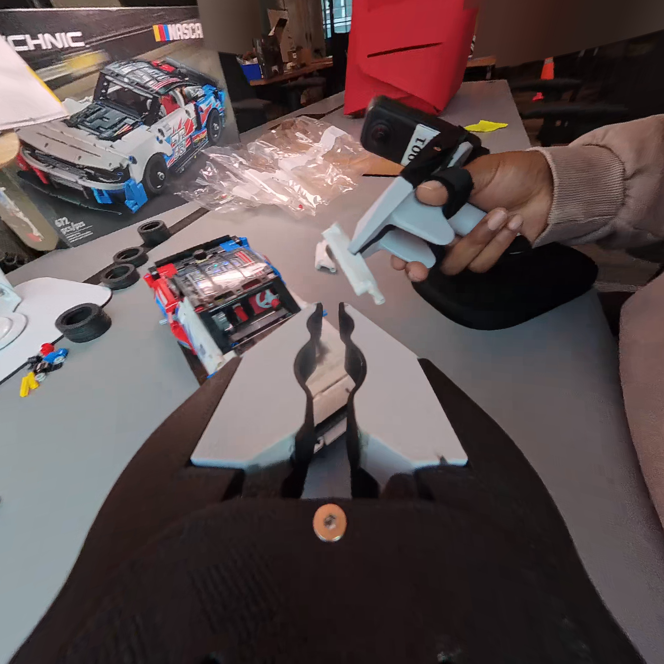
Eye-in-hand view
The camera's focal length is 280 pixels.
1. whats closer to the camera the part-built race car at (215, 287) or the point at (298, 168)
the part-built race car at (215, 287)
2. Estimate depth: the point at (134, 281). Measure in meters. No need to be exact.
0.37 m
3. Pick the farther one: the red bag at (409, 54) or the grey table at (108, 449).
the red bag
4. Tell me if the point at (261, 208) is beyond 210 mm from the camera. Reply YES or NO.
YES
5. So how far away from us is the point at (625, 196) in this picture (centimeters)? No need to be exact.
23 cm
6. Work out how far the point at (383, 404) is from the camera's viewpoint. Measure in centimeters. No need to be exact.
8 cm
